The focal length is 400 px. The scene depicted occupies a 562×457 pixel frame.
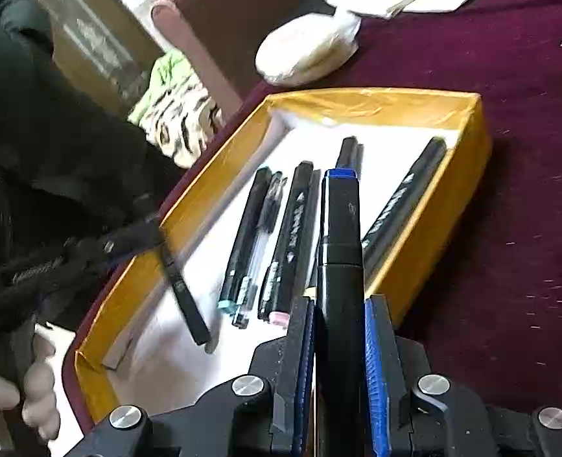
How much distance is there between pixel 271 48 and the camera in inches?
17.29

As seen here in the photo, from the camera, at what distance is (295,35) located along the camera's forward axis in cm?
43.4

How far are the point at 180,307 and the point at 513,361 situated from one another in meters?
0.22

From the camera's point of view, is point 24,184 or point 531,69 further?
point 24,184

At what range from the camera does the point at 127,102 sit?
301.8 centimetres

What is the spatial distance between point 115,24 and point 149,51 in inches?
15.74

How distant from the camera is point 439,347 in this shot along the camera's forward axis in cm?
18.6

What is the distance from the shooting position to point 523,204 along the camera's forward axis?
7.90 inches

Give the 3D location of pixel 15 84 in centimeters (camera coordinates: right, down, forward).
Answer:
(-36.8, -18.5, 42.7)

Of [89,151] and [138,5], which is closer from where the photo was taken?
[89,151]

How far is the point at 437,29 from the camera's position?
14.40 inches

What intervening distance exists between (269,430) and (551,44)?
35.3cm

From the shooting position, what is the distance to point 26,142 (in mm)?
461

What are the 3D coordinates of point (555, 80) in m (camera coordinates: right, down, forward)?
(0.205, -0.112, 0.234)

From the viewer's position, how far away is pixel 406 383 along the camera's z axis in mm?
81

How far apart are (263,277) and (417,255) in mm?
124

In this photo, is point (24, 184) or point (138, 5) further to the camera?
point (138, 5)

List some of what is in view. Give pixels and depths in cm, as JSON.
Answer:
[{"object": "wrapped white disc", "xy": [308, 46], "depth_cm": 40.9}]
